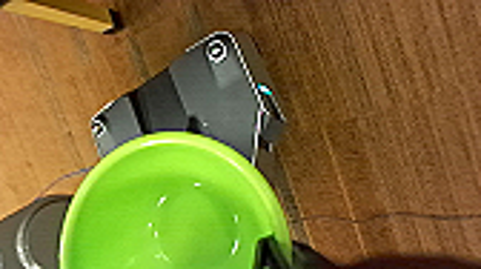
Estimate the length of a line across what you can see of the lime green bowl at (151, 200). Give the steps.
Real size ≈ 13.0 cm
Edge pixels: (73, 200), (276, 200)
Size in pixels = 276 - 73 = 203 px
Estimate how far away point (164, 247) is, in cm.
18.1
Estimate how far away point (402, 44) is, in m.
0.805
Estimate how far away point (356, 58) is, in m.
0.854
